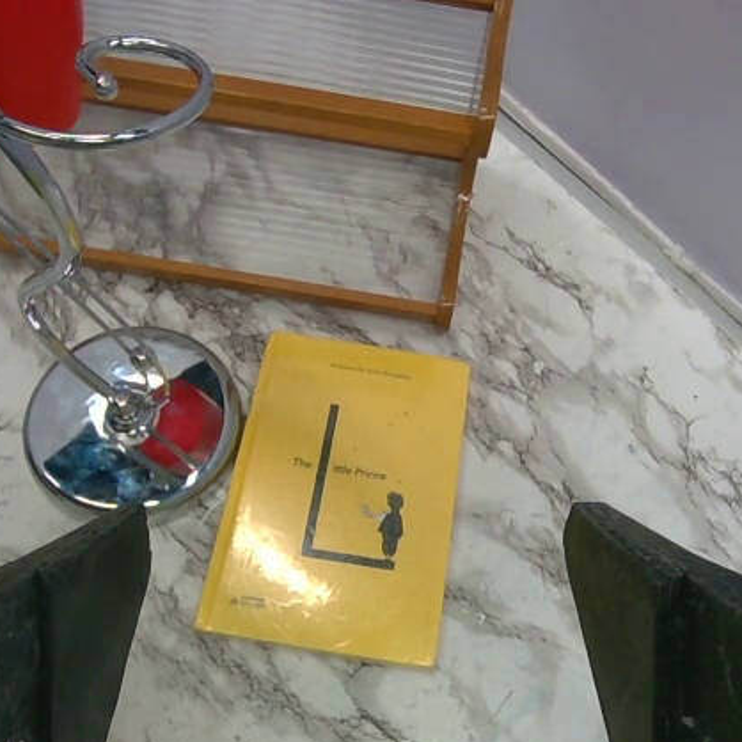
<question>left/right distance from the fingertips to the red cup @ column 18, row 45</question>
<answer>15.4 centimetres left</answer>
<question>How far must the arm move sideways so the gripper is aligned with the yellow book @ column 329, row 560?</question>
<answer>3.0 centimetres left</answer>
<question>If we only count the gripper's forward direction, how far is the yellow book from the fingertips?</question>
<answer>13.9 centimetres</answer>
